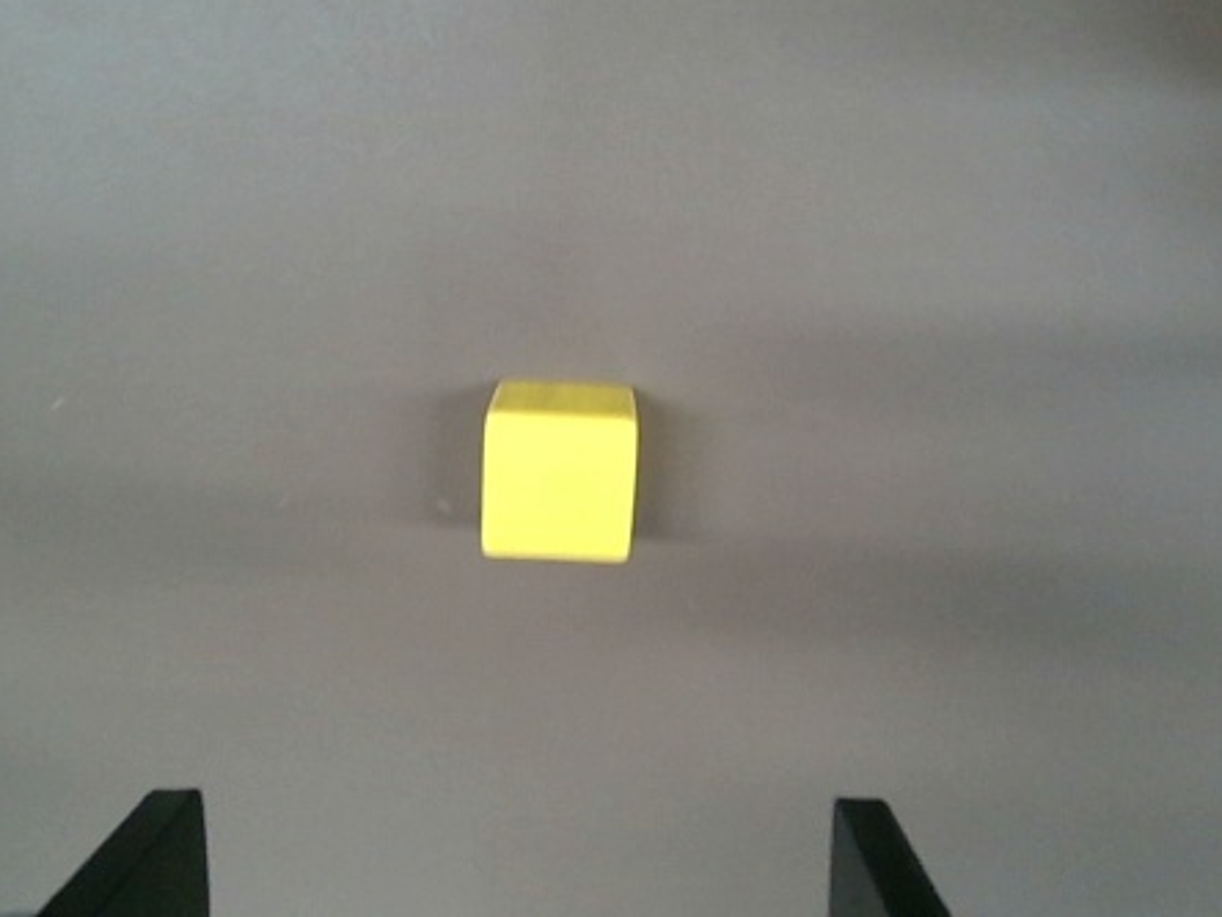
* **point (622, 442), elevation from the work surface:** 49 millimeters
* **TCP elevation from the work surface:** 239 millimeters
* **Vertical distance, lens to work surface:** 381 millimeters
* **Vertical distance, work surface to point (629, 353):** 0 millimeters
